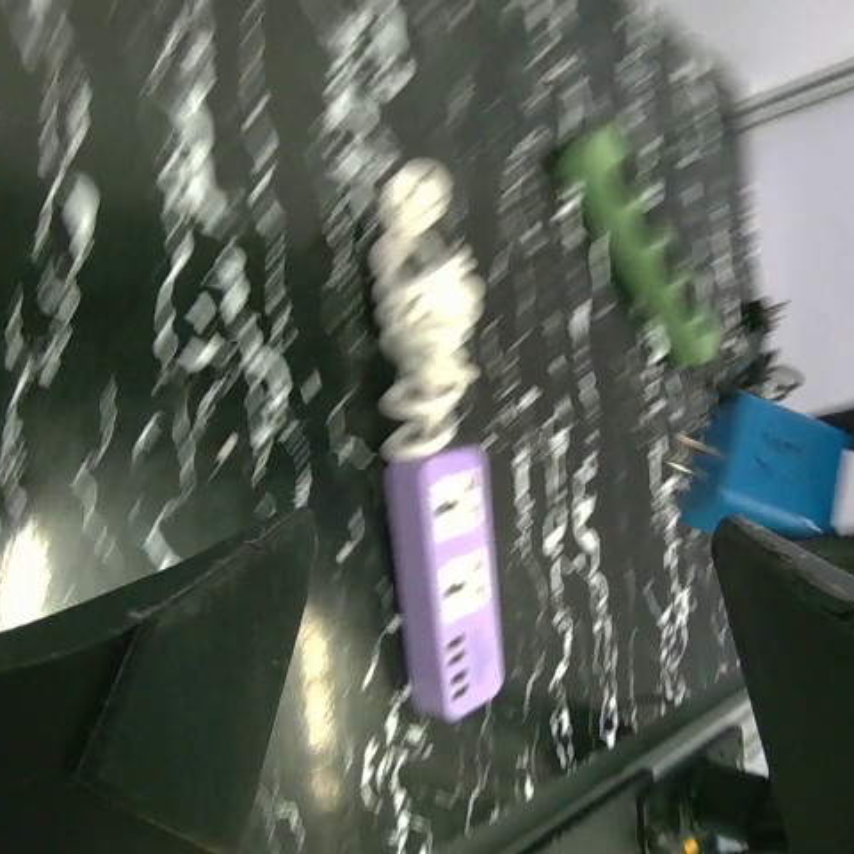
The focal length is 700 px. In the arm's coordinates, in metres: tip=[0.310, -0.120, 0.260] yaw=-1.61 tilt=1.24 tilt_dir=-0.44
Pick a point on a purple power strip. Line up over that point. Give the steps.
Purple power strip: at (440, 515)
Where the gripper would land: (110, 542)
Gap right in the image ≈ 0.161 m
Gap up in the image ≈ 0.022 m
Image right, in the arm's axes = (cos(yaw), sin(yaw)) = (cos(-1.61), sin(-1.61)) = (-0.039, -0.999)
Image up, in the arm's axes = (-sin(yaw), cos(yaw)) = (0.999, -0.039)
Move = gap right × image right + gap up × image up = 0.161 × (-0.039, -0.999) + 0.022 × (0.999, -0.039) = (0.016, -0.162) m
Target = tip + move = (0.310, -0.120) + (0.016, -0.162) = (0.326, -0.282) m
Length of the move = √(0.016² + (-0.162)²) = 0.163 m
Already lined up (within 0.02 m)? 0.163 ≥ 0.02, so no
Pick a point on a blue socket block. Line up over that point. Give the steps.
Blue socket block: at (773, 472)
Where the gripper would land: (110, 542)
Gap right in the image ≈ 0.213 m
Gap up in the image ≈ 0.037 m
Image right, in the arm's axes = (cos(yaw), sin(yaw)) = (cos(-1.61), sin(-1.61)) = (-0.039, -0.999)
Image up, in the arm's axes = (-sin(yaw), cos(yaw)) = (0.999, -0.039)
Move = gap right × image right + gap up × image up = 0.213 × (-0.039, -0.999) + 0.037 × (0.999, -0.039) = (0.029, -0.214) m
Target = tip + move = (0.310, -0.120) + (0.029, -0.214) = (0.339, -0.334) m
Length of the move = √(0.029² + (-0.214)²) = 0.216 m
Already lined up (within 0.02 m)? 0.216 ≥ 0.02, so no
